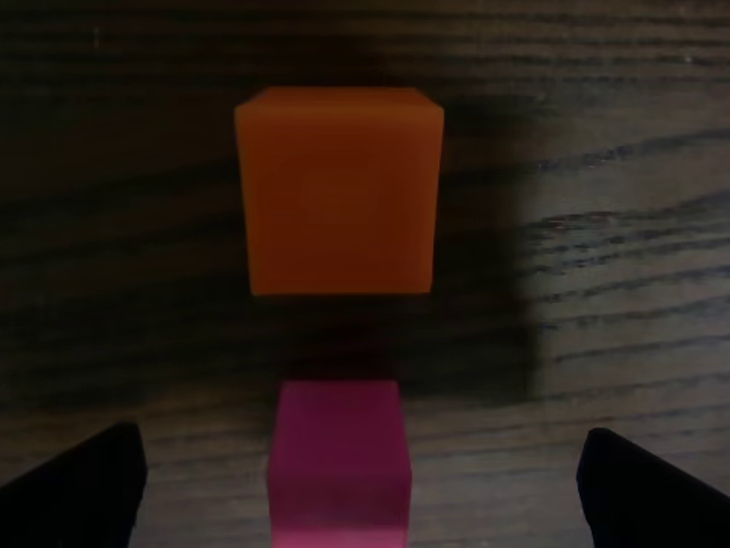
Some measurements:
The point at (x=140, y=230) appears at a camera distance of 92 mm.
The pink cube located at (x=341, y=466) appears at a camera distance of 85 mm.
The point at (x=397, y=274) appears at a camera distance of 68 mm.
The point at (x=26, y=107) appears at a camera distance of 82 mm.
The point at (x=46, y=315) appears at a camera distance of 98 mm.
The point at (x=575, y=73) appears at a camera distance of 84 mm.
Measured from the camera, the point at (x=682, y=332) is 107 mm away.
